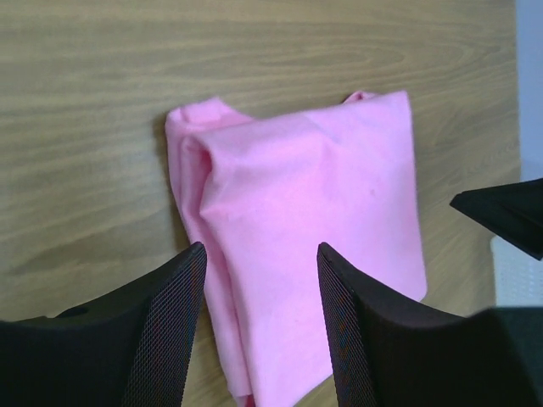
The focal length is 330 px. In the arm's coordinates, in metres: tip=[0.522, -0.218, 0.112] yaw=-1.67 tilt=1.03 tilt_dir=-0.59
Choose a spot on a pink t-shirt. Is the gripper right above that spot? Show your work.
Pink t-shirt: at (305, 220)
Where the gripper would land: (190, 236)
Gap right in the image ~ 0.087 m
Gap up in the image ~ 0.008 m
Image right, in the arm's axes = (cos(yaw), sin(yaw)) = (cos(-1.67), sin(-1.67)) = (-0.099, -0.995)
Image up, in the arm's axes = (-sin(yaw), cos(yaw)) = (0.995, -0.099)
Move = gap right * image right + gap up * image up = 0.087 * (-0.099, -0.995) + 0.008 * (0.995, -0.099) = (-0.001, -0.087) m
Target = tip + move = (0.522, -0.218) + (-0.001, -0.087) = (0.521, -0.305) m
Distance to move = sqrt((-0.001)**2 + (-0.087)**2) = 0.087 m
Lined up (within 0.02 m)? 0.087 >= 0.02, so no
